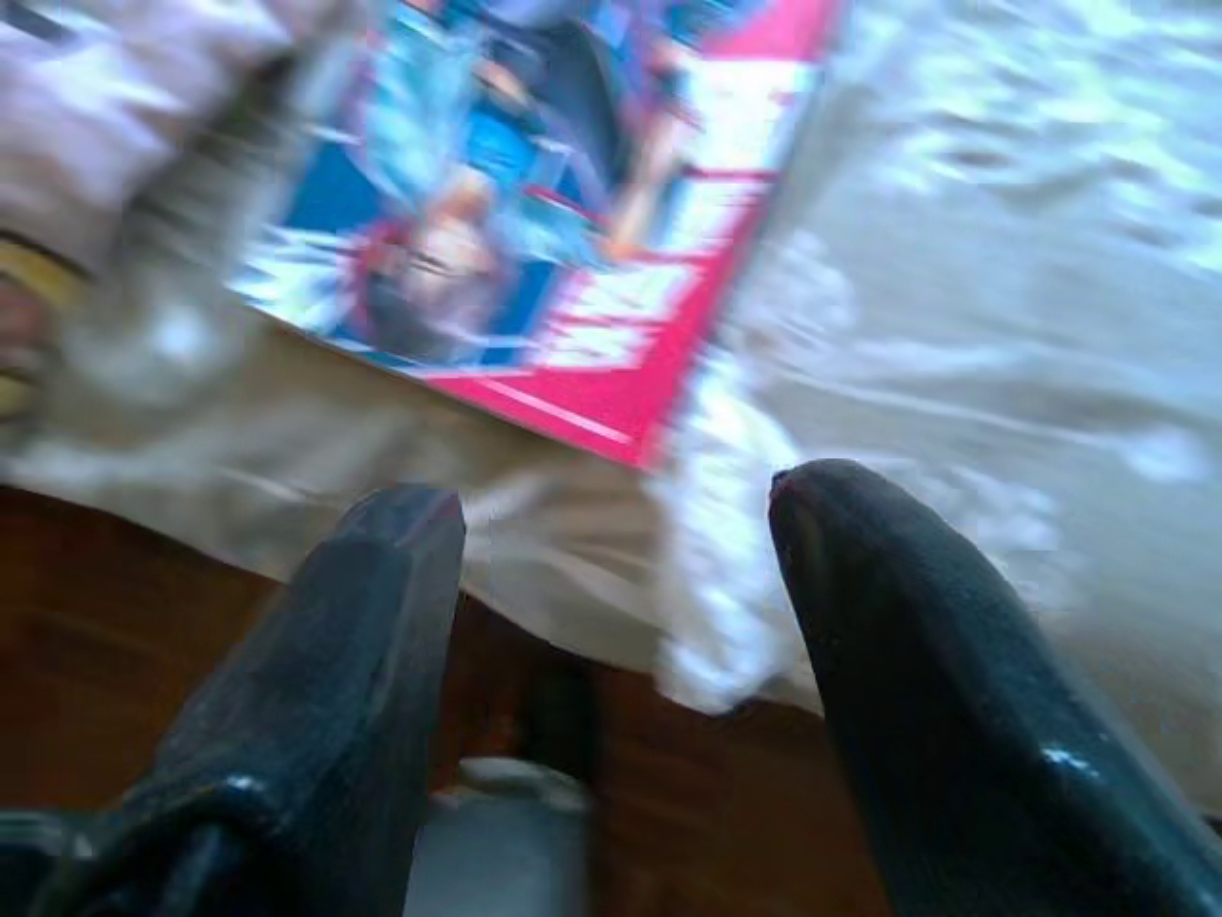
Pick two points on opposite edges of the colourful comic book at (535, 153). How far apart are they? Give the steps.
Real size ≈ 14.4 cm
Endpoints: (354, 75), (747, 244)
Size in the image = √((747 − 354)² + (244 − 75)²) = 428 px
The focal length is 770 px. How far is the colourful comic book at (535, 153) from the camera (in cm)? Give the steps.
Distance = focal length × real size / size in the image = 770 × 14.4 / 428 = 25.9 cm
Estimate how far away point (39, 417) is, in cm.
29.1
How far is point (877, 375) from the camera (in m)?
0.263
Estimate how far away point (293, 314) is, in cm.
25.5
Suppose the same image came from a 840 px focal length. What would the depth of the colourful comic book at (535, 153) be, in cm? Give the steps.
Distance = focal length × real size / size in the image = 840 × 14.4 / 428 = 28.3 cm
